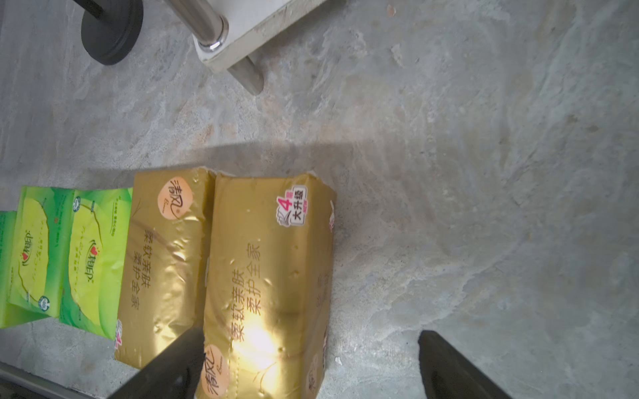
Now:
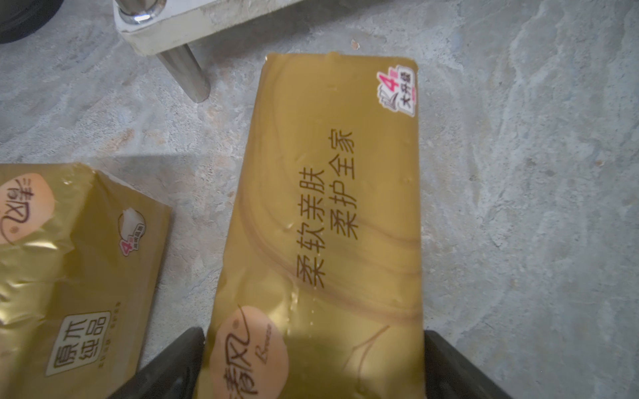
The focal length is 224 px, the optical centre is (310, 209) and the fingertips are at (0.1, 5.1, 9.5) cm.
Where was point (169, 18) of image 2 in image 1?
[233, 42]
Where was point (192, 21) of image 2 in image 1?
[249, 39]
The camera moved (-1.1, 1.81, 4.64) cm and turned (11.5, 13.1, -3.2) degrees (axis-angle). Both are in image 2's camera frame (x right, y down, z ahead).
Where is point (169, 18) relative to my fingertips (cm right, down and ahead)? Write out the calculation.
Match in image 1: (233, 42)
Lens distortion: small
With the camera's turn undone = (233, 42) rotated by (-11.5, -13.1, 3.2) degrees = (192, 86)
Parallax in y = 86 - 18 = 68 px
Pixels from centre = 86 - 209 = -123 px
Depth = (focal length · move down - pixels from centre · move ahead) / parallax = (224 · 1.81 - (-123) · 4.64) / 68 = (405.44 - (-570.72)) / 68 = 976.16 / 68 = 14.4 cm
Right of the camera ≈ -9.0 cm
Down from the camera ≈ -11.6 cm
Offset = (right, down, depth) - fingertips = (-9.0, -11.6, 14.4) - (0.1, 5.1, 9.5) = (-9.1, -16.7, 4.9) cm
Between the fingers? no
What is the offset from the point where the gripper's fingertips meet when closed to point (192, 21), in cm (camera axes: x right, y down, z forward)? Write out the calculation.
Match in image 1: (249, 39)
Lens distortion: small
With the camera's turn undone = (249, 39) rotated by (-11.5, -13.1, 3.2) degrees = (209, 87)
Parallax in y = 87 - 21 = 66 px
Pixels from centre = 87 - 209 = -122 px
Depth = (focal length · move down - pixels from centre · move ahead) / parallax = (224 · 1.81 - (-122) · 4.64) / 66 = (405.44 - (-566.08)) / 66 = 971.52 / 66 = 14.7 cm
Right of the camera ≈ -7.7 cm
Down from the camera ≈ -11.6 cm
Offset = (right, down, depth) - fingertips = (-7.7, -11.6, 14.7) - (0.1, 5.1, 9.5) = (-7.8, -16.7, 5.2) cm
Between the fingers? no
